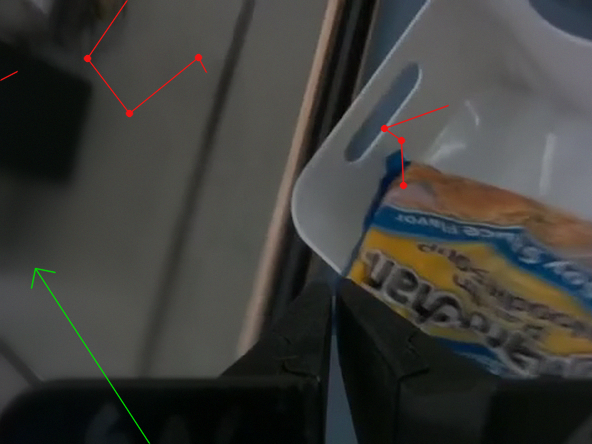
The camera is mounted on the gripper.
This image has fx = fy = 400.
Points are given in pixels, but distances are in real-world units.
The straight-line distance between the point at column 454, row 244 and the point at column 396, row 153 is 7.3 cm.
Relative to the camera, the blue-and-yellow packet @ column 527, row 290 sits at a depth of 13.3 cm.
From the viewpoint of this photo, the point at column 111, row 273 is 180.2 cm away.
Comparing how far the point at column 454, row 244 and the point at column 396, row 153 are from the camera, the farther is the point at column 396, row 153.
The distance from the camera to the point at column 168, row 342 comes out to 153.0 cm.
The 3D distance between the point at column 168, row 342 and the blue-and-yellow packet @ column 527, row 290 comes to 157.1 cm.
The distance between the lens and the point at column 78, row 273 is 194.5 cm.
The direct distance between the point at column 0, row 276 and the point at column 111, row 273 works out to 109.3 cm.
